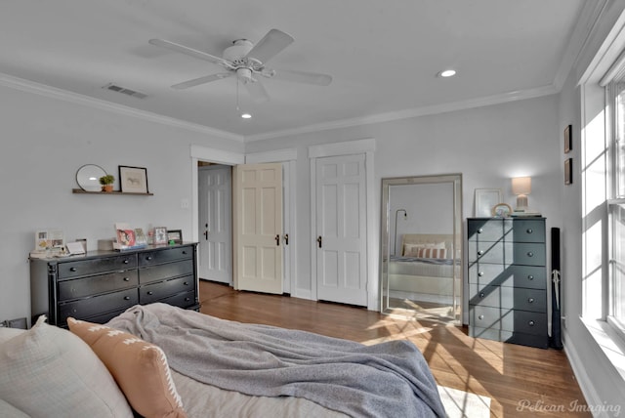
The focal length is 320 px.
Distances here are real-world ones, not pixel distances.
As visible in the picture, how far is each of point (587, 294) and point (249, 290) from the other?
14.3 feet

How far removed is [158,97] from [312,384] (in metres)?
3.34

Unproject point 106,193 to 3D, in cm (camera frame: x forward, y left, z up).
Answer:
(361, 228, 17)

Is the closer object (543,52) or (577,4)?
(577,4)

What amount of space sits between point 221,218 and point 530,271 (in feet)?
15.6

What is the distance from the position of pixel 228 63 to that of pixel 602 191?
2733mm

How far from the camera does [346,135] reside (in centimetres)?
461

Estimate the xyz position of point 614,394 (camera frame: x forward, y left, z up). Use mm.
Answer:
(1754, -1632, -999)

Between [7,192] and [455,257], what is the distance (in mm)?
4631

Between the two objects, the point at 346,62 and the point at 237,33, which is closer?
the point at 237,33

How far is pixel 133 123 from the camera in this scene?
3.96 meters

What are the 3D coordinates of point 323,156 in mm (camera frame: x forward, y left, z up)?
(4777, -165, 768)

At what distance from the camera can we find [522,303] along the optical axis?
3.20 m

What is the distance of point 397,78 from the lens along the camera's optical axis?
3.12 meters

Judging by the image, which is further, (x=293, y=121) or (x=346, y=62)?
(x=293, y=121)

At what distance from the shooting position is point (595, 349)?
2.01m

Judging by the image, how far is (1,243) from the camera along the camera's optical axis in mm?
2916

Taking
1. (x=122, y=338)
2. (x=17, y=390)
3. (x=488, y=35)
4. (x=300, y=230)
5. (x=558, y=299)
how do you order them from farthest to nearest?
1. (x=300, y=230)
2. (x=558, y=299)
3. (x=488, y=35)
4. (x=122, y=338)
5. (x=17, y=390)

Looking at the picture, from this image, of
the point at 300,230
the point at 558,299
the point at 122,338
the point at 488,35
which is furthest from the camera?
the point at 300,230

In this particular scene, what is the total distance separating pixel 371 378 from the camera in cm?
142

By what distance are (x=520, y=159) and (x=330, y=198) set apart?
236 centimetres

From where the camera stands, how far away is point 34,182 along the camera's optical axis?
313 centimetres

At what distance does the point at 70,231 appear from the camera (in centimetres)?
338
